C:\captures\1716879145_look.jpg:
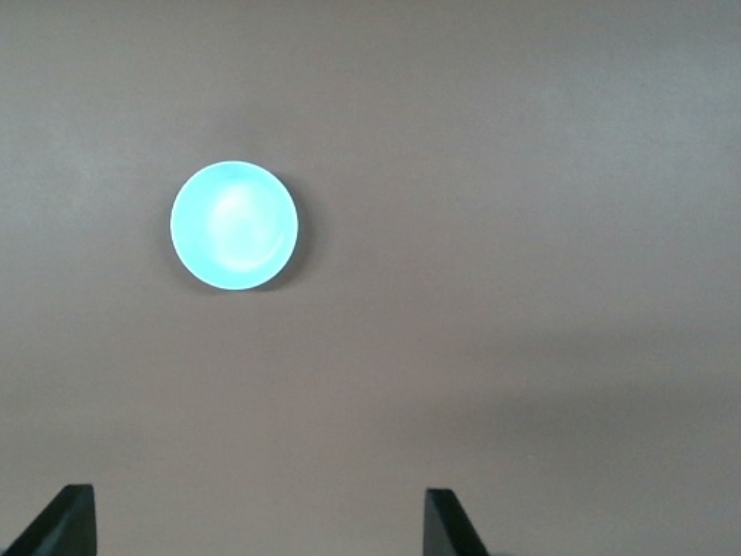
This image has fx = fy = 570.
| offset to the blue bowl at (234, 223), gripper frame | left by 5.3 cm / up by 8.5 cm / forward by 41.6 cm |
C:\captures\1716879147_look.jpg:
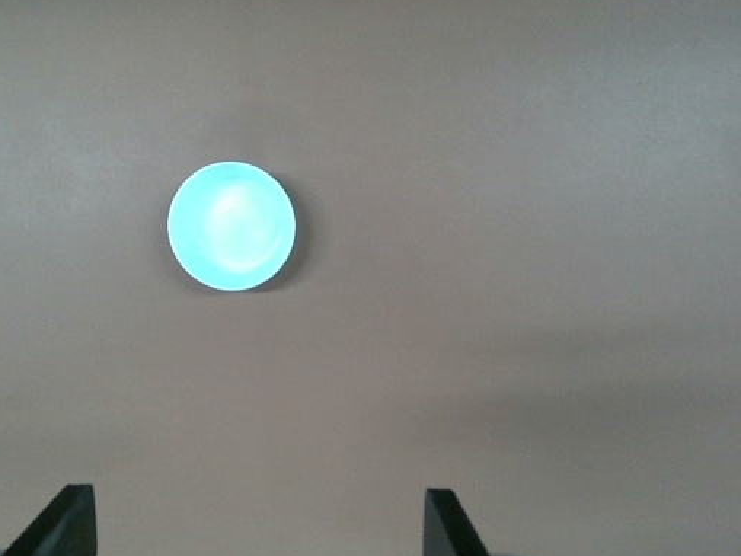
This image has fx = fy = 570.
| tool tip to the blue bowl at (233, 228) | 42.7 cm |
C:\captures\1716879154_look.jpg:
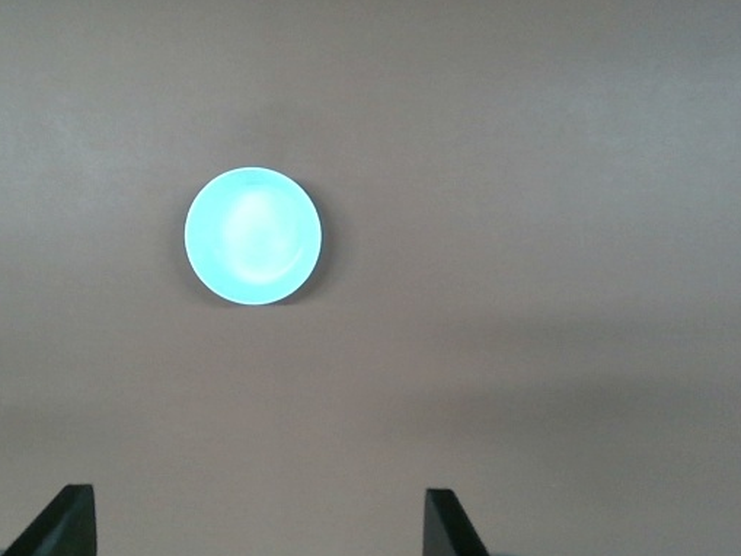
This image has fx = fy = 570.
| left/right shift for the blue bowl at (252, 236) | left by 3.2 cm |
